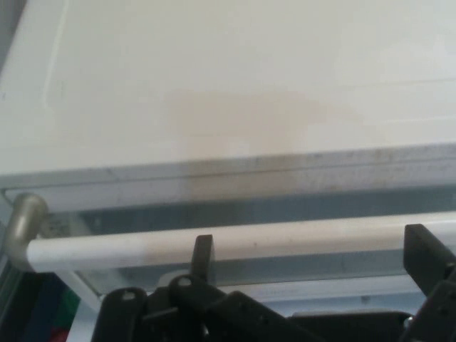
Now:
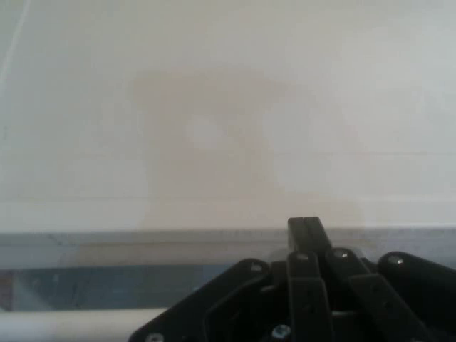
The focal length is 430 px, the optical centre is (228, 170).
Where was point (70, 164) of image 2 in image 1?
[121, 113]
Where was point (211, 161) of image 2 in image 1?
[244, 102]
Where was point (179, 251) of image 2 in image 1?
[221, 184]
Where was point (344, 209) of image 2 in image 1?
[371, 132]
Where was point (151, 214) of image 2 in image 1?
[194, 148]
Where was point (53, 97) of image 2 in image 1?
[101, 61]
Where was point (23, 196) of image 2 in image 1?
[83, 140]
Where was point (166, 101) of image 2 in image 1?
[200, 57]
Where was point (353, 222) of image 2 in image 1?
[380, 143]
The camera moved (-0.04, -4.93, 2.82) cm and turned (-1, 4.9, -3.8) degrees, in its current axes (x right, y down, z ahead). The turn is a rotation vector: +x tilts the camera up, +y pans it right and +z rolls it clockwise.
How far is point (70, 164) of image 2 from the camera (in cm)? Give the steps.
Same point in image 1: (121, 113)
Lens distortion: small
Without the rotation = (121, 113) rotated by (1, -4.9, 3.8) degrees = (85, 95)
Shift in y = 95 − 164 = -69 px
Pixels from centre = 95 − 170 = -75 px
Depth = (focal length × move down − pixels from centre × move ahead) / shift = (430 × (-4.93) − (-75) × 2.82) / (-69) = (-2119.9 − (-211.5)) / (-69) = -1908.4 / (-69) = 27.7 cm
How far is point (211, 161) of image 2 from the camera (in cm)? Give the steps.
Same point in image 1: (244, 102)
Lens distortion: small
Without the rotation = (244, 102) rotated by (1, -4.9, 3.8) degrees = (212, 94)
Shift in y = 94 − 161 = -67 px
Pixels from centre = 94 − 170 = -76 px
Depth = (focal length × move down − pixels from centre × move ahead) / shift = (430 × (-4.93) − (-76) × 2.82) / (-67) = (-2119.9 − (-214.32)) / (-67) = -1905.58 / (-67) = 28.4 cm
